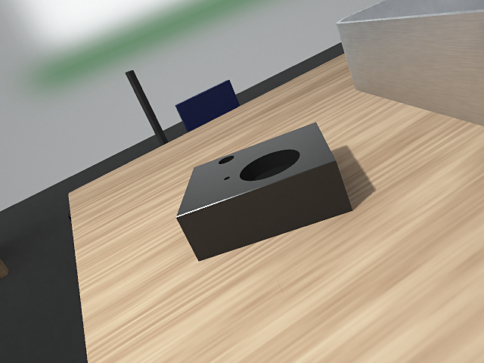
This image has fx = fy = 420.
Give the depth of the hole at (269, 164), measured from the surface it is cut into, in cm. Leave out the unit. 1.3
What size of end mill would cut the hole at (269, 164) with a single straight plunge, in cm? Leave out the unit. 4.6
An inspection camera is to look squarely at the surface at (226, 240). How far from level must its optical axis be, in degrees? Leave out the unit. 0
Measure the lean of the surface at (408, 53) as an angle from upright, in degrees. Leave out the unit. 0
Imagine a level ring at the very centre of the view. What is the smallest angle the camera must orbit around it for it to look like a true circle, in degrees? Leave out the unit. 69
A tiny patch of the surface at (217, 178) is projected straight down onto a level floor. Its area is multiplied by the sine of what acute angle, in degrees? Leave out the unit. 90
